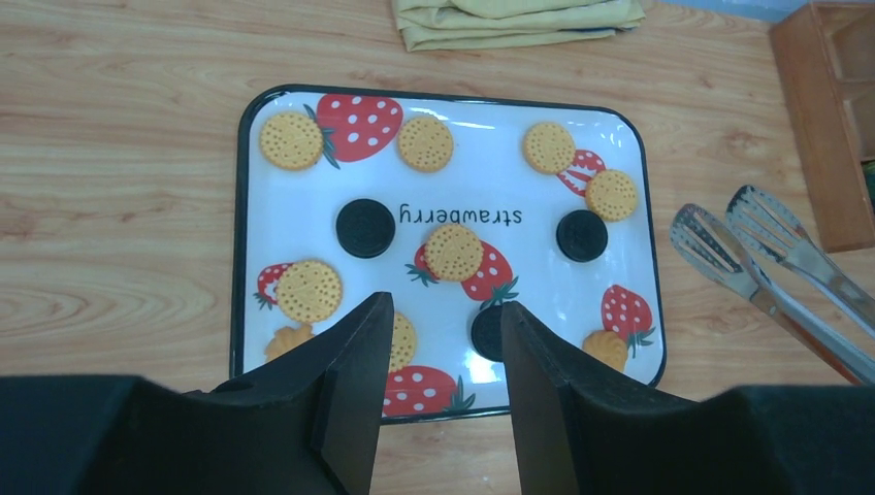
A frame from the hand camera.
> With only rightward moves allowed in the camera's view, which of the golden swirl cookie at pixel <606, 348> or the black cookie at pixel <365, 221> should be moved to close the gap between them?
The black cookie.
> Quick one: tapping the black cookie at pixel <365, 221> to move it farther from the golden swirl cookie at pixel <606, 348>. left or right side, as seen in the image?
Right.
